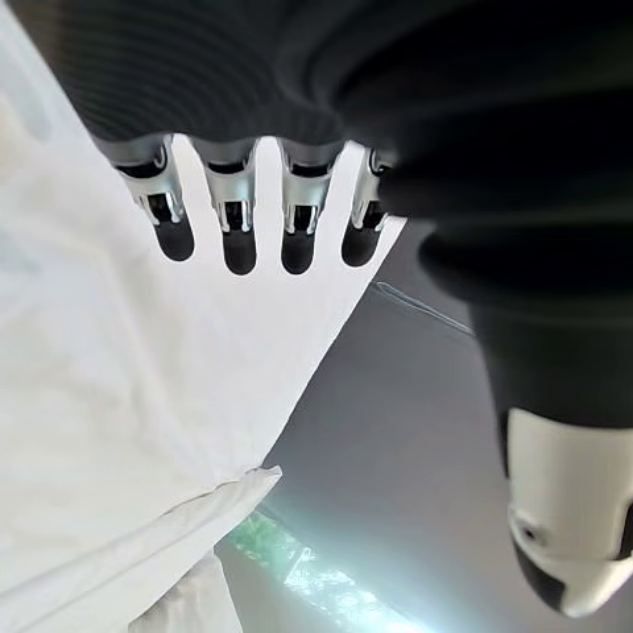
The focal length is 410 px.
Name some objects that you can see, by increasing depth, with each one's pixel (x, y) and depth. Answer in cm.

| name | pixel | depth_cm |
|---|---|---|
| white cloth | [201, 602] | 72.4 |
| thin grey cord | [388, 292] | 133.9 |

